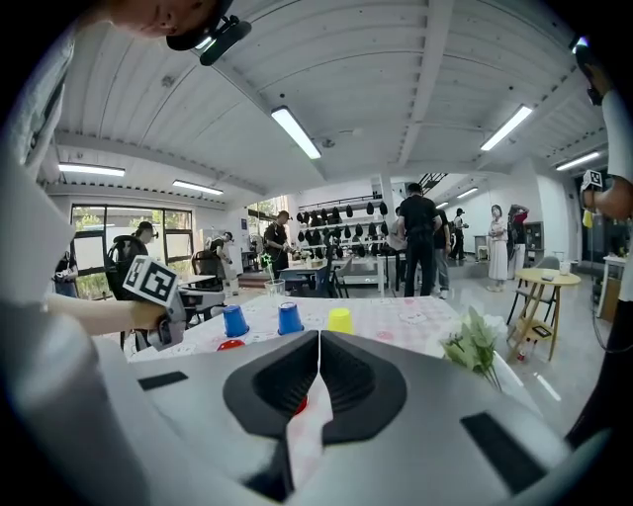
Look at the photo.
Is it the point at (323, 170) or the point at (421, 325) that's farther from the camera?
Answer:
the point at (323, 170)
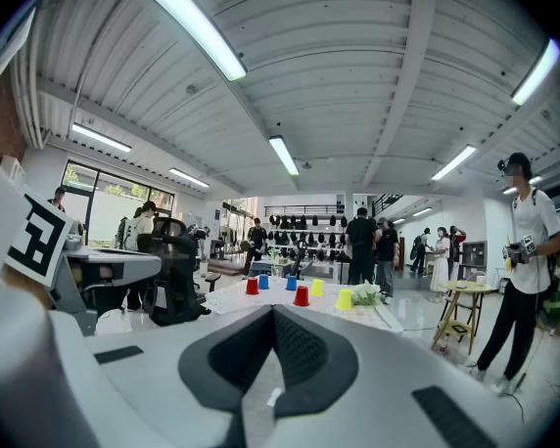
Is it the point at (363, 259) or the point at (271, 112) that's farther from the camera?
Answer:
the point at (363, 259)
